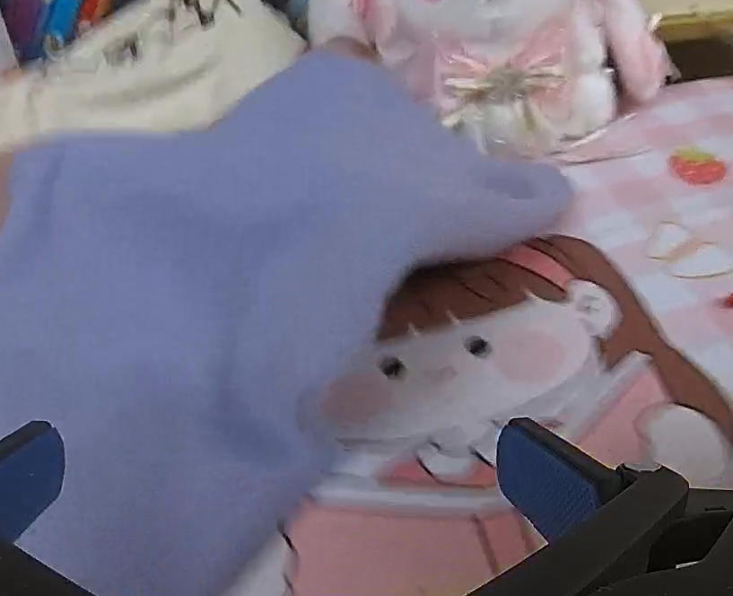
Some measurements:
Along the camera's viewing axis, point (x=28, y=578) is 2.5 inches out.
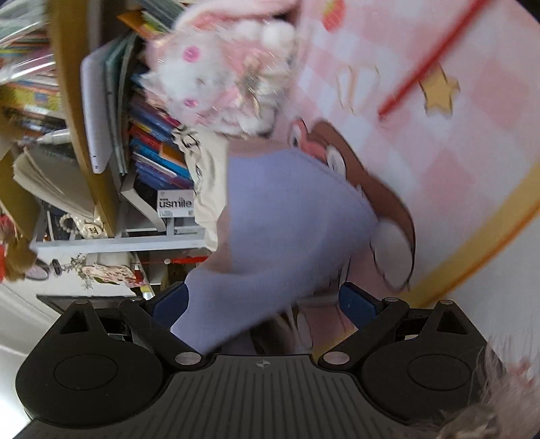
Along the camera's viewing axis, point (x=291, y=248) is 6.5 inches out.
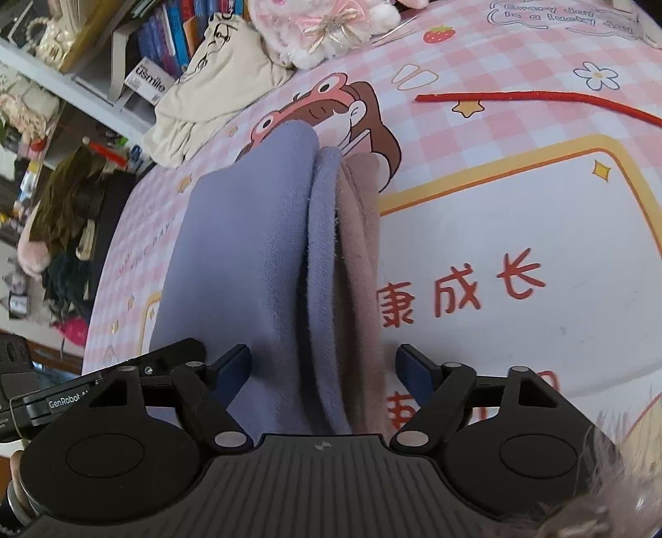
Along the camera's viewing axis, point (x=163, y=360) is 6.2 inches out.
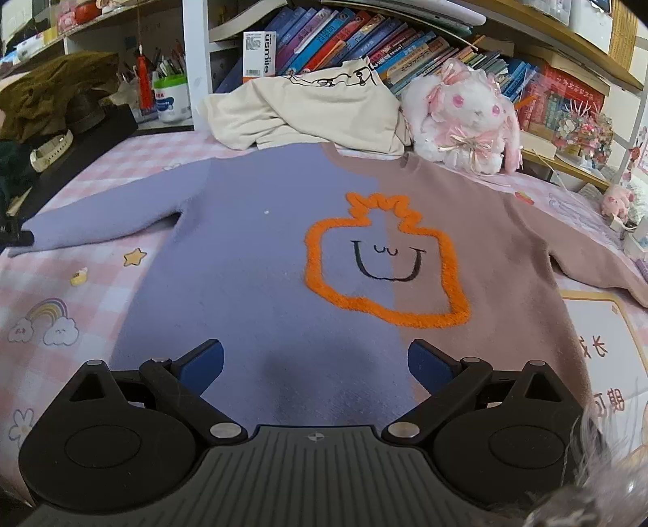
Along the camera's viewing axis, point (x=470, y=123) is 14.6 inches out.
